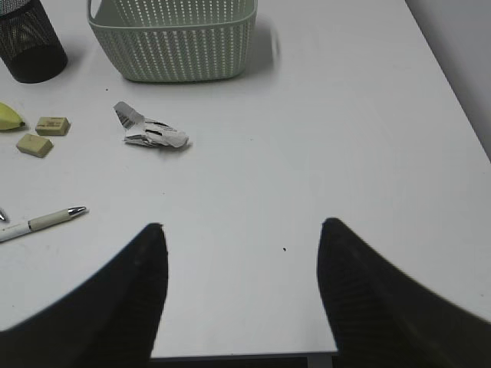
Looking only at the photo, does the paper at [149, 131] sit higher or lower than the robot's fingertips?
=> The paper at [149, 131] is higher in the photo.
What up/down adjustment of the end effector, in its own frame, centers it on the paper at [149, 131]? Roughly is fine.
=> Move the gripper 7 cm down.
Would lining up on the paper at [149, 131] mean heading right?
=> no
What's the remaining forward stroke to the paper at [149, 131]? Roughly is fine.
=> The paper at [149, 131] is 32 cm ahead.
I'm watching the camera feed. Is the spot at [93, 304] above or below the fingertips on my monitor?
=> In the shot, the spot at [93, 304] is below the fingertips.
